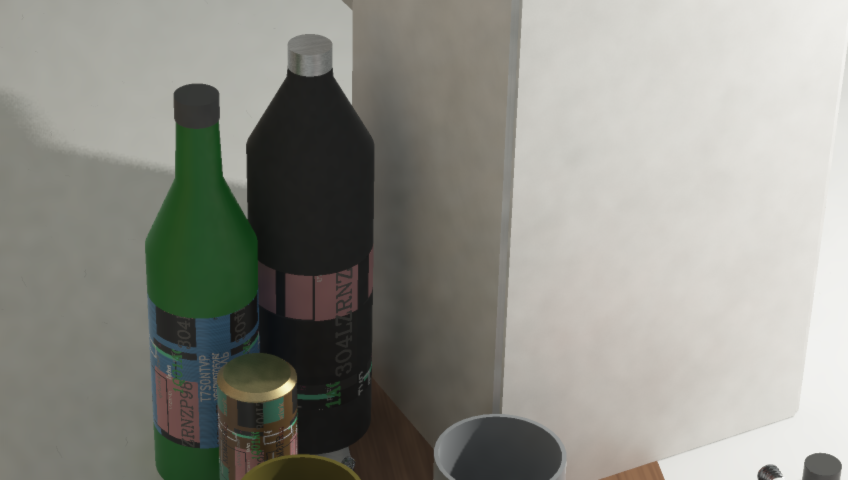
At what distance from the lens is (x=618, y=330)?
1654 mm

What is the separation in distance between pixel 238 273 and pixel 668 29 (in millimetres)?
329

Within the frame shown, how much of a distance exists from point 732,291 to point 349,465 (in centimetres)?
29.7

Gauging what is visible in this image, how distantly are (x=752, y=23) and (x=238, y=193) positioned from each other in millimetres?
604

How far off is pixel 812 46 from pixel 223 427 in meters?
0.467

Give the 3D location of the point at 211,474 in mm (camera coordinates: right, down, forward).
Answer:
(-149, 165, 1691)

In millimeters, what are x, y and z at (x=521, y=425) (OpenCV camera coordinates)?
(65, 124, 1614)

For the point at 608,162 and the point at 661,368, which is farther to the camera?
the point at 661,368

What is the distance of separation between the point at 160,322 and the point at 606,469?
0.338 m

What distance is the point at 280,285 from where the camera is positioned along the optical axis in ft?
5.457

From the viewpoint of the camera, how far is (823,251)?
198.1 cm

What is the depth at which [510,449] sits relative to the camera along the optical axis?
1.628 meters

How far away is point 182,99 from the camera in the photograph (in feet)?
5.126

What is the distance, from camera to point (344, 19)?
230.4 centimetres

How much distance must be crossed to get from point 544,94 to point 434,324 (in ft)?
0.793

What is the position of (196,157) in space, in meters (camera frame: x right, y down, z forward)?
(-0.149, -0.054, 1.576)

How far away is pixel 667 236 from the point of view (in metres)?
1.631

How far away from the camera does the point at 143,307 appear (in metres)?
1.891

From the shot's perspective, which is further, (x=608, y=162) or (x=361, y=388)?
(x=361, y=388)

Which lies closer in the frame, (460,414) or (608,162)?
(608,162)

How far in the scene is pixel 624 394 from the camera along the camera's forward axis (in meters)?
1.689
